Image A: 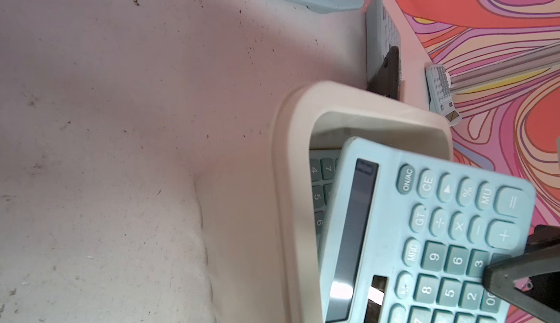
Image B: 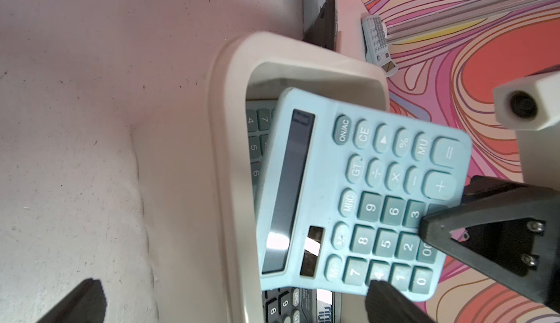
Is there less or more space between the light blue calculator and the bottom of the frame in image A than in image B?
Less.
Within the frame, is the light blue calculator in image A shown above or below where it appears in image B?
Below.
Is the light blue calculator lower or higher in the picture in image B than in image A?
Higher.
